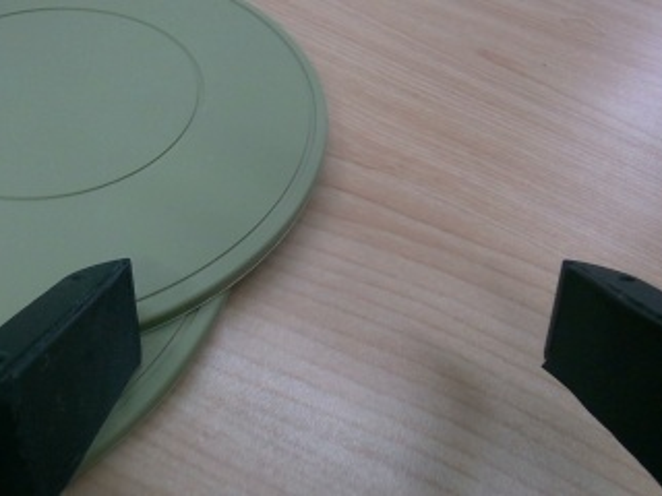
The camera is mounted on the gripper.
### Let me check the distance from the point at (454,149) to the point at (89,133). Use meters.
0.119

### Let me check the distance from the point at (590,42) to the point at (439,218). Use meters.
0.147

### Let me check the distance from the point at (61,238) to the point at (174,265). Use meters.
0.025

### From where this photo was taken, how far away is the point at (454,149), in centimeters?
16.5

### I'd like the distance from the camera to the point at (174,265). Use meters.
0.101

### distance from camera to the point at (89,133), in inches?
4.5

